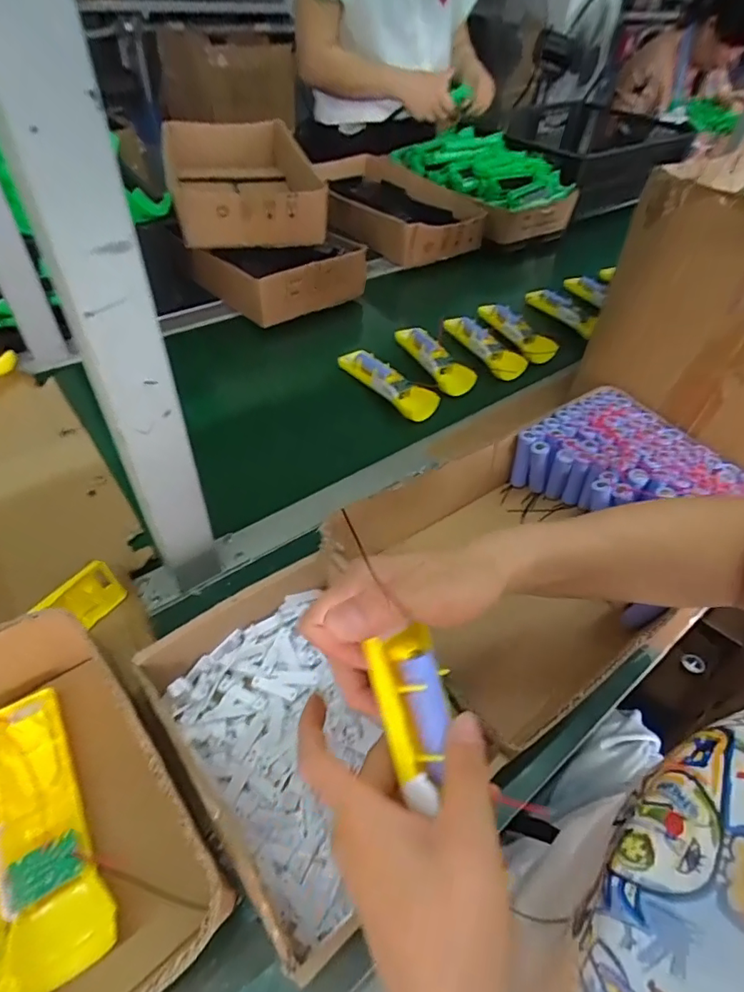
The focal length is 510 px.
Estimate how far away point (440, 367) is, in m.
0.72
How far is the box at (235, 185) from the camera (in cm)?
81.7
